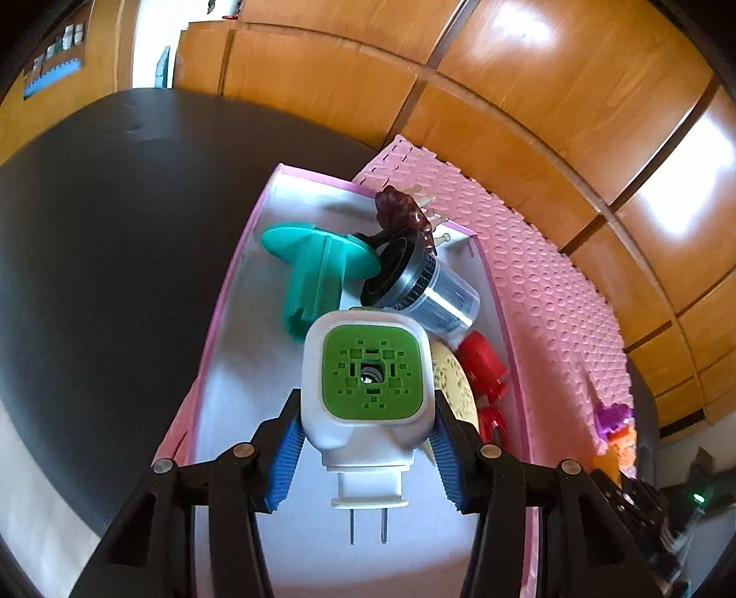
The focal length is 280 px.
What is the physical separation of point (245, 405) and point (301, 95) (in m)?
0.507

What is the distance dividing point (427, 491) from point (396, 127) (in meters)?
0.485

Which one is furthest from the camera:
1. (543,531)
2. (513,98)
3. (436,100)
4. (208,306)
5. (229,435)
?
(436,100)

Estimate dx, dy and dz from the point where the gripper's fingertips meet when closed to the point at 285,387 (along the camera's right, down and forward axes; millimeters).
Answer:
(-42, 0, 13)

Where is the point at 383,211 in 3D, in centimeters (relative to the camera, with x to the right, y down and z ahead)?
(1.3, -7.7, 19.1)

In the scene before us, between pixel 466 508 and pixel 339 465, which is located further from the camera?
pixel 339 465

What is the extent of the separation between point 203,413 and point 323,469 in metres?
0.066

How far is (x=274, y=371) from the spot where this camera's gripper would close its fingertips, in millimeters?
52

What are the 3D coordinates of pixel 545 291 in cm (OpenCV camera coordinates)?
(24.0, -3.9, 32.4)

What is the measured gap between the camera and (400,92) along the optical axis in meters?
0.335

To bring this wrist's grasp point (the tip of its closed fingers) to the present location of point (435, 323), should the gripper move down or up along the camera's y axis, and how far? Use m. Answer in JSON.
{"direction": "up", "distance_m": 0.033}

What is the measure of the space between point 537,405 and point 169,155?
1.635 feet

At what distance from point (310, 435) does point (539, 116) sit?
486mm

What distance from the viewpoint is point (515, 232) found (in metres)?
0.368

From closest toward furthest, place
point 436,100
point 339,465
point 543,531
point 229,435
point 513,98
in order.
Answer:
point 543,531 < point 339,465 < point 229,435 < point 513,98 < point 436,100

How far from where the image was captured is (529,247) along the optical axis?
366 mm

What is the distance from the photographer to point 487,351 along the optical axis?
17.0 cm

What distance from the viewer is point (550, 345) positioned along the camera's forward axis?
273mm

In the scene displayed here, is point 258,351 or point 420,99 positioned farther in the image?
point 420,99

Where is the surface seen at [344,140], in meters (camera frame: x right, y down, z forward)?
(-0.034, -0.284, 0.380)

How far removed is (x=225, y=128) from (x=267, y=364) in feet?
1.244

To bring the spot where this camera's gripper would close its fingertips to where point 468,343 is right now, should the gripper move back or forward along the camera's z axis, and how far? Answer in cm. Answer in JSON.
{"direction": "forward", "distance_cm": 4.4}

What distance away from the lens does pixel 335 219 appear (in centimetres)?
21.7

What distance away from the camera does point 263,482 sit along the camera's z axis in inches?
2.54

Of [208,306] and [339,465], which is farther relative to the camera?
[208,306]

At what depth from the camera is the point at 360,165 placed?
0.344m

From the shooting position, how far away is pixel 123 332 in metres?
0.142
